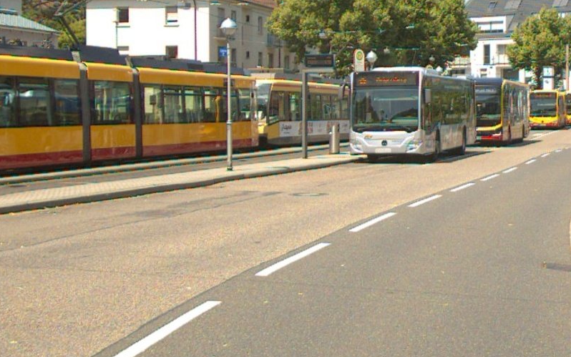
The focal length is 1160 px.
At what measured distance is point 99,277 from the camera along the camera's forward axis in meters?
11.3

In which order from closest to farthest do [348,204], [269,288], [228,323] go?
[228,323] < [269,288] < [348,204]

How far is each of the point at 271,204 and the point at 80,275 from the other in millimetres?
9332

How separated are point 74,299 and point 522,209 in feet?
37.1

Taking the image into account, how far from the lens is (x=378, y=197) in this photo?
22277mm

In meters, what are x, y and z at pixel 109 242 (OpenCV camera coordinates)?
(-2.12, 0.73, 14.46)

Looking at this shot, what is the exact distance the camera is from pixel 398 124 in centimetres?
3757

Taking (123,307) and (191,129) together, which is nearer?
(123,307)

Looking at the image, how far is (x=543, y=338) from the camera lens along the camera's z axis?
835cm

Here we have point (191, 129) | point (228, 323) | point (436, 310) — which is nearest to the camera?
point (228, 323)

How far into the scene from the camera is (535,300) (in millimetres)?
9983

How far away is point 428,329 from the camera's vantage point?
858cm

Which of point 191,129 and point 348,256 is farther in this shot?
point 191,129

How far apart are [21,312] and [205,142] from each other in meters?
32.9

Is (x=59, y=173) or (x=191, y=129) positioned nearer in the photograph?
(x=59, y=173)

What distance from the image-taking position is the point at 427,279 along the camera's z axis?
11.2 m

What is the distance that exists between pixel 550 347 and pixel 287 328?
6.49ft

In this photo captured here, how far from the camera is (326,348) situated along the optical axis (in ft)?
26.0

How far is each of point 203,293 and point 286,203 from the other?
10.2m

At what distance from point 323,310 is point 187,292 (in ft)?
4.92

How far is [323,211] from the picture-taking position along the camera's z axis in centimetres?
1888

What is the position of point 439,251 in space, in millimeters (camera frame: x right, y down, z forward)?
(1805, 817, 13473)

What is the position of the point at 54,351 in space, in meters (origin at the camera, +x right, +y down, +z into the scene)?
(-1.53, 1.09, 7.99)
